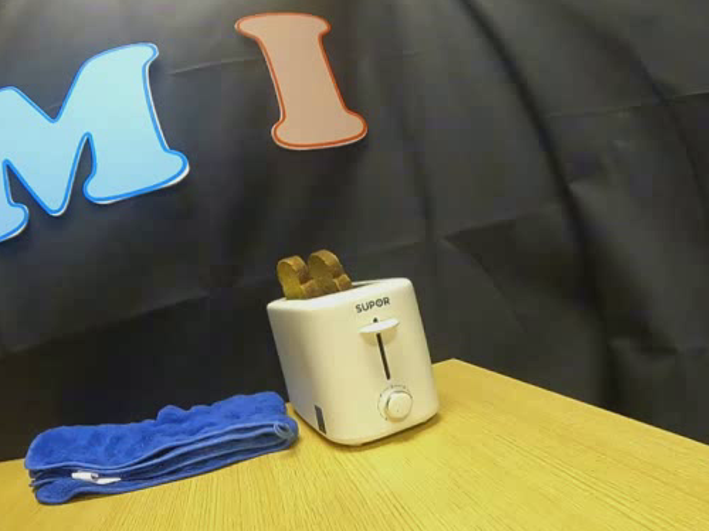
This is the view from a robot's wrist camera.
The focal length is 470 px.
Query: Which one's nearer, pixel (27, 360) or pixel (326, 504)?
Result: The closer one is pixel (326, 504).
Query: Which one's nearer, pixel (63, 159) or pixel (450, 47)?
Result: The closer one is pixel (63, 159).
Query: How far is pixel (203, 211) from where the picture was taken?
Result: Its depth is about 25.3 in.
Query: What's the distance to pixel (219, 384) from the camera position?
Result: Around 24.4 in.
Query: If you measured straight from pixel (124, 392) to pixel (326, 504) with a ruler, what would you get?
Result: About 16.6 in.
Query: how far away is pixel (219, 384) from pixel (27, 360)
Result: Around 11.9 in, point to point.
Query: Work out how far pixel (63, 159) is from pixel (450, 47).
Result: My estimate is 27.9 in.
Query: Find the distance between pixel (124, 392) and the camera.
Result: Estimated at 22.5 in.
